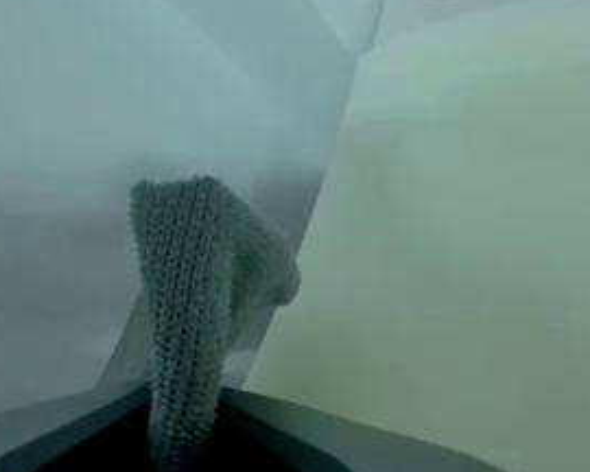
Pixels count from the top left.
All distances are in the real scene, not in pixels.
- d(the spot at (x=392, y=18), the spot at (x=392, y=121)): 23.8 centimetres
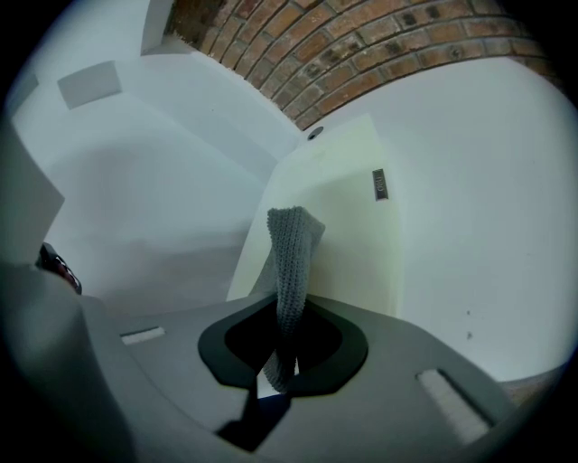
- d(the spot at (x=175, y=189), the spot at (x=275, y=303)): 47.8 centimetres
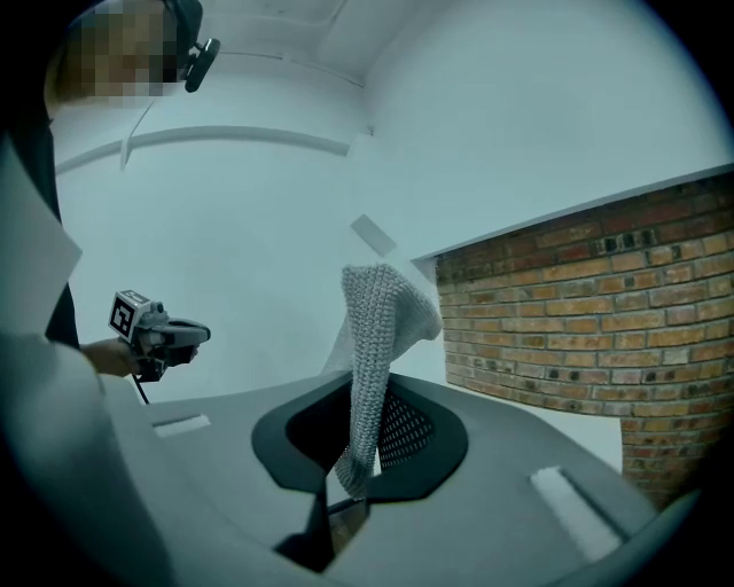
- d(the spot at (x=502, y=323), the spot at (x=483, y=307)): 10.3 centimetres
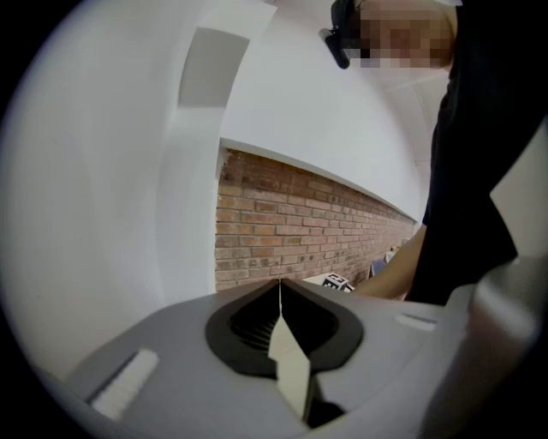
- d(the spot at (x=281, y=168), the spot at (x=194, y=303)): 66.2 centimetres
